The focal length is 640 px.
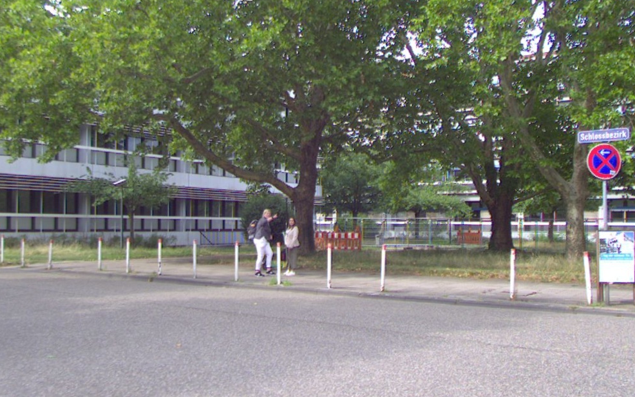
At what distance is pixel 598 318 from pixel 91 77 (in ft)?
37.0

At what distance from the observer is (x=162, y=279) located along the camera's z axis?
52.5 ft

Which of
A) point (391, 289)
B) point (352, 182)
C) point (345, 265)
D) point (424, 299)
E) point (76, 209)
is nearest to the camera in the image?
point (424, 299)

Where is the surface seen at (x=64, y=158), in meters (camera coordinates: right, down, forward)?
(-13.65, -2.10, 33.69)

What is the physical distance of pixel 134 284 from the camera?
570 inches

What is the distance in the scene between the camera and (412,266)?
18.2m

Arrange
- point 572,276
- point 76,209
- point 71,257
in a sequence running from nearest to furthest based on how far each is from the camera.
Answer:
point 572,276 < point 71,257 < point 76,209

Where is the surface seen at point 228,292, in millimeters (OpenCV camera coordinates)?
(-1831, 1874, 13004)

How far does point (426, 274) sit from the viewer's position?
55.3ft

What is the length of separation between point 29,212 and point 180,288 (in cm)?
2133

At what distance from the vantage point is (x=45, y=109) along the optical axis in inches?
849

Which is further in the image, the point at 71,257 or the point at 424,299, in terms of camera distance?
the point at 71,257

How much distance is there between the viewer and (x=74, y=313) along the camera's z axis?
32.4 feet

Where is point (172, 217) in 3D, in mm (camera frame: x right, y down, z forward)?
(-9446, 1178, 40896)

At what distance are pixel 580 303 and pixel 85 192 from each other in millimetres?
29637

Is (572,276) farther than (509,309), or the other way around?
(572,276)

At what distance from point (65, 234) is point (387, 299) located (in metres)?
24.5

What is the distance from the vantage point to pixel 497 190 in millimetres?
29765

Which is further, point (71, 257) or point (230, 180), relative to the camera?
point (230, 180)

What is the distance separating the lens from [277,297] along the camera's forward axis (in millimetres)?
12083

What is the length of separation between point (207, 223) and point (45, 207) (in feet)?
35.6

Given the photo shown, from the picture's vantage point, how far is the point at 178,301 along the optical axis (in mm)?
11274

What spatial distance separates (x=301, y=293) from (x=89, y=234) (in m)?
24.6
